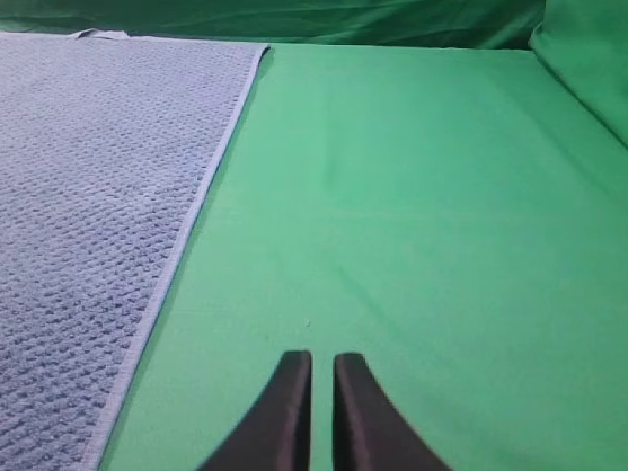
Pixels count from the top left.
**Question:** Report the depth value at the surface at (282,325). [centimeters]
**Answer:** Roughly 35.0 cm

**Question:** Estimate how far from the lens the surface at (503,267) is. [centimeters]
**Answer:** Roughly 39.7 cm

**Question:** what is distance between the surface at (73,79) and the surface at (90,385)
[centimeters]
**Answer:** Roughly 34.8 cm

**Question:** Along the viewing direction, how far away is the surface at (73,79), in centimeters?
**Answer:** Roughly 57.4 cm

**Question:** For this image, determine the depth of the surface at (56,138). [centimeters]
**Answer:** Roughly 49.2 cm

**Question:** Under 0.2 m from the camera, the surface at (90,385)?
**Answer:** No

